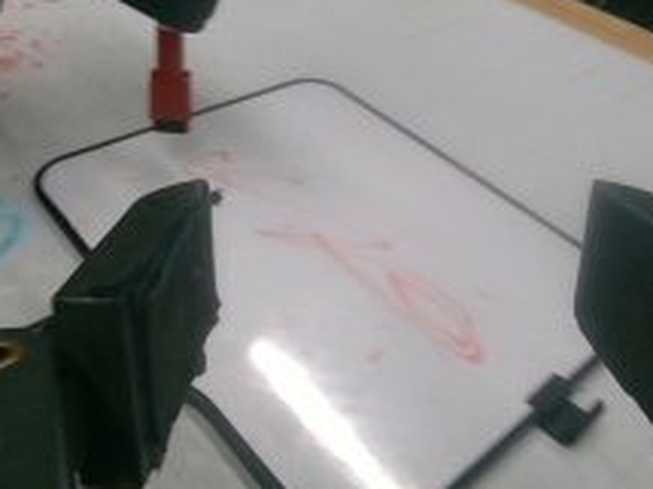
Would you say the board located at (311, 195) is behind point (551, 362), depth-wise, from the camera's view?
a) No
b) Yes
b) Yes
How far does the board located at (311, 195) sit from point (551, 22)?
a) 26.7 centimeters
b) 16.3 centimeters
a) 26.7 centimeters
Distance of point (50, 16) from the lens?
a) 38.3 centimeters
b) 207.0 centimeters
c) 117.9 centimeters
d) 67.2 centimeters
a) 38.3 centimeters
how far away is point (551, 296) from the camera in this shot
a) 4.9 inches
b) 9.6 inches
b) 9.6 inches
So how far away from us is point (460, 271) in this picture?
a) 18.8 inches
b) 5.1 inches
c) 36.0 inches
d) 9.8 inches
d) 9.8 inches
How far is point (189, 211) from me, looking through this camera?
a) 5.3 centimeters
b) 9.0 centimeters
b) 9.0 centimeters
